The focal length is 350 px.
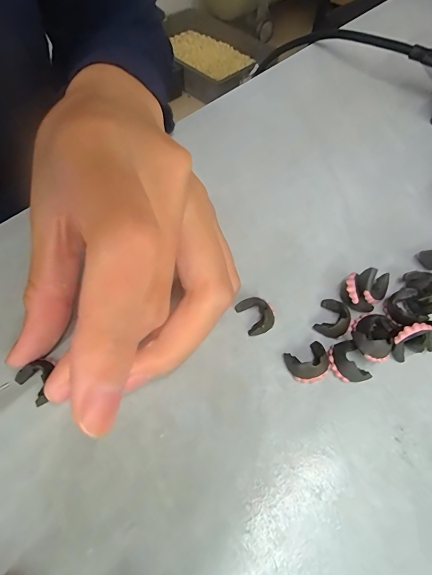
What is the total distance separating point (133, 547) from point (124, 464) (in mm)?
23

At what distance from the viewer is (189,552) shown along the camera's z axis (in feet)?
0.34

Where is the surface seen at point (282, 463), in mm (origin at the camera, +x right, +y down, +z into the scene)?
(22, 59, 115)

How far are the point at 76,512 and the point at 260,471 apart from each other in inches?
2.35

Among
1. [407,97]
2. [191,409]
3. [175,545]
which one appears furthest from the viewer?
[407,97]

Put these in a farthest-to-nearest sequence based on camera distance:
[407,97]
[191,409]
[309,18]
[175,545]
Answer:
[309,18] → [407,97] → [191,409] → [175,545]

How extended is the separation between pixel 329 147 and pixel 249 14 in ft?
6.58

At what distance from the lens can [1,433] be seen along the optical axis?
0.12 meters

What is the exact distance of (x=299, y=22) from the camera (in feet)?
5.45

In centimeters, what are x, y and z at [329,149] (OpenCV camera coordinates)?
(6.5, -7.9, 19.8)

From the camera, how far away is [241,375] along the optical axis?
130mm

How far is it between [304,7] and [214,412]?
2.09 meters

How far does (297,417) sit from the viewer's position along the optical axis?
12.3 centimetres

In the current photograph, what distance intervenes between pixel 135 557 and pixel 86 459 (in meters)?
0.03

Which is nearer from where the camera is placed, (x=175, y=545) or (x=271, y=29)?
(x=175, y=545)

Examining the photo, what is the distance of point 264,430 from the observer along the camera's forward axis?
0.396 ft

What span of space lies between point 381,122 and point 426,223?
0.260 ft

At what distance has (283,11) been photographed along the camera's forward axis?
1.68 m

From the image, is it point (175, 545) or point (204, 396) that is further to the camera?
point (204, 396)

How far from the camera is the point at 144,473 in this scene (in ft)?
0.37

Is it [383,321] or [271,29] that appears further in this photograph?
[271,29]

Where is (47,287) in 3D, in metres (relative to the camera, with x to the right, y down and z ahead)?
(-0.061, 0.000, 0.125)

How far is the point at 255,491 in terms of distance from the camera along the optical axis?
0.364 feet
